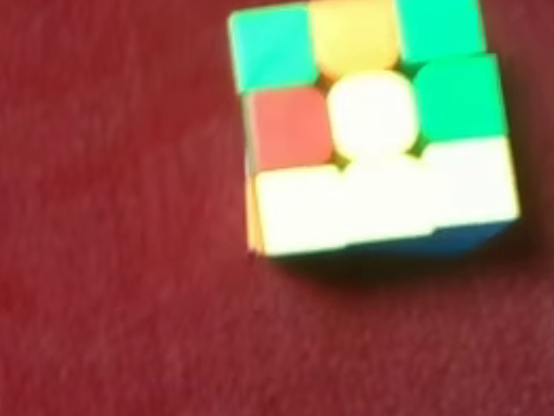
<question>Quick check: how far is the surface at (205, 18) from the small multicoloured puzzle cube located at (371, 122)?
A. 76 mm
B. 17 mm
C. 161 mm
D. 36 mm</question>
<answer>A. 76 mm</answer>
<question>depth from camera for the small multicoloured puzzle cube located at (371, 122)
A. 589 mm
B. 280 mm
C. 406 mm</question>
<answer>B. 280 mm</answer>
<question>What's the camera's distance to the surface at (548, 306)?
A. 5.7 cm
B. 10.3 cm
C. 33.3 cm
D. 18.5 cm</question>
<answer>C. 33.3 cm</answer>
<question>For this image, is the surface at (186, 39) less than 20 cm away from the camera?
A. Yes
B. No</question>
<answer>B. No</answer>
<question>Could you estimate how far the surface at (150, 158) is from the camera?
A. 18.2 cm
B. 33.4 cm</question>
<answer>B. 33.4 cm</answer>
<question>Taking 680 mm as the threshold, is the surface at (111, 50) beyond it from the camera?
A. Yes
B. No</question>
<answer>B. No</answer>
